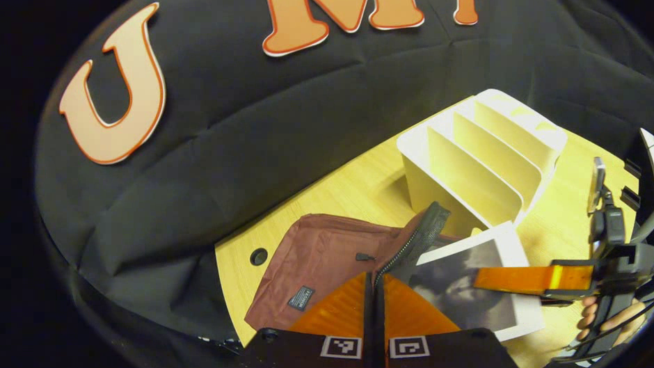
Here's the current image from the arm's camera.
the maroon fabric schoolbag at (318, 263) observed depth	355 mm.
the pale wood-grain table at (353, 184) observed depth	581 mm.
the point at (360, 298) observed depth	104 mm.
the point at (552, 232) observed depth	269 mm.
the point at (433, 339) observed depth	55 mm.
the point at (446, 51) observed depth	462 mm.
